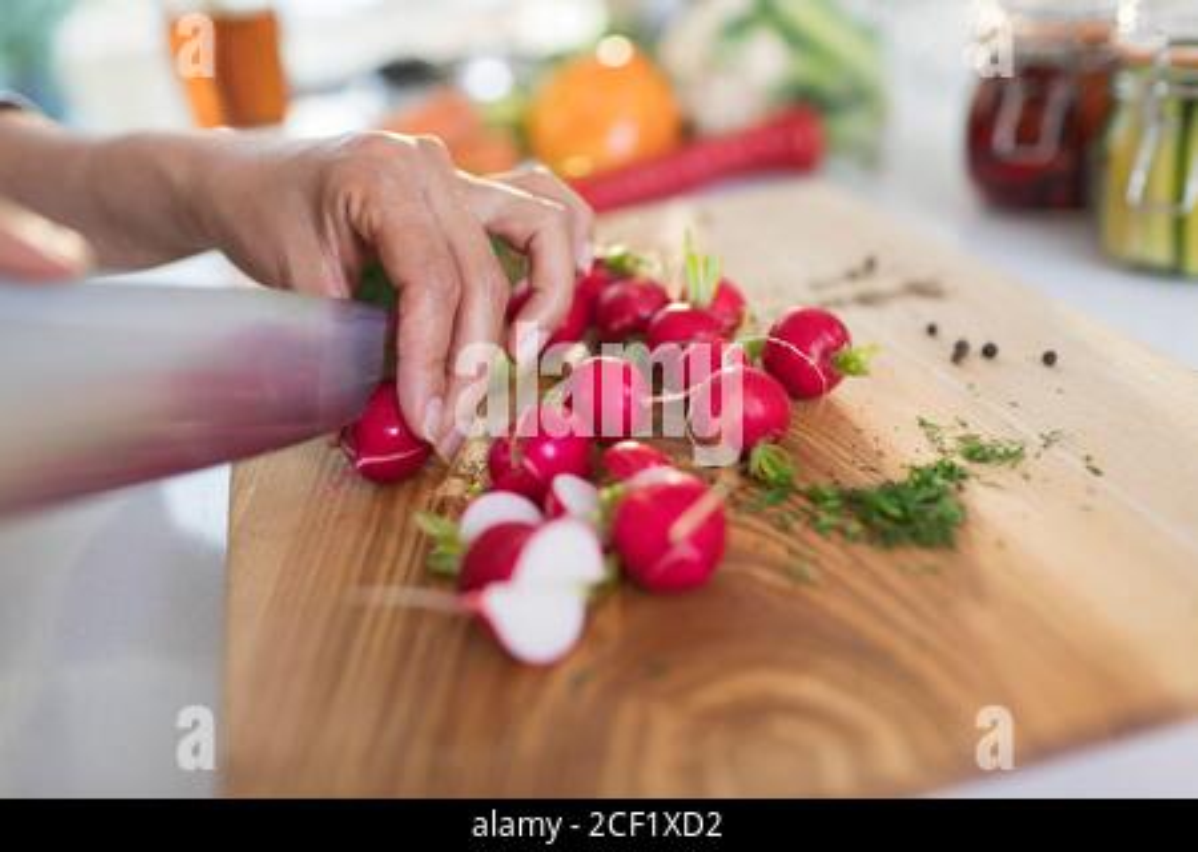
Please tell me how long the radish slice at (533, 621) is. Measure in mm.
32mm
